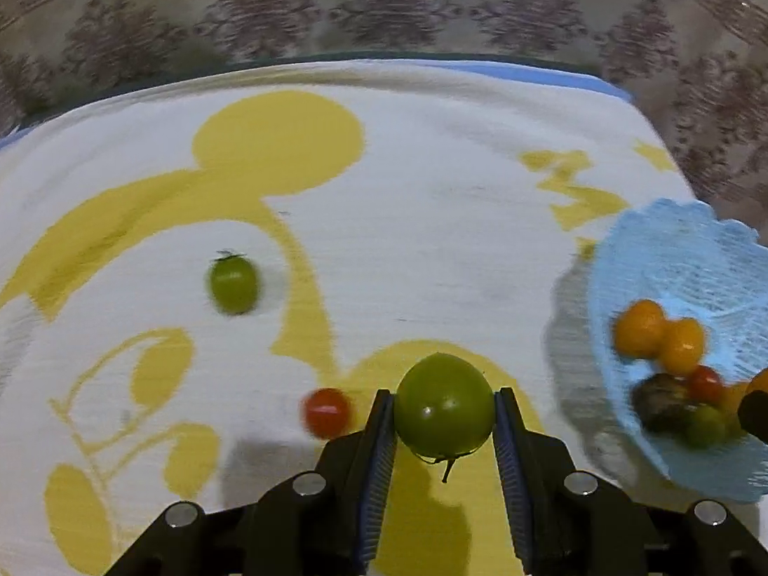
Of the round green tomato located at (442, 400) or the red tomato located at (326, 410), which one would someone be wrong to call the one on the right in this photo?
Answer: the red tomato
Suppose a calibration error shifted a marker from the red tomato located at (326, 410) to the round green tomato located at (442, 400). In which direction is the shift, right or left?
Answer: right
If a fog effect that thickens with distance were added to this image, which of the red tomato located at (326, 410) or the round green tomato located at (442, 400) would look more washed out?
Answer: the red tomato
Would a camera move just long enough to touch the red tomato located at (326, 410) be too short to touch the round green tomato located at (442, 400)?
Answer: no
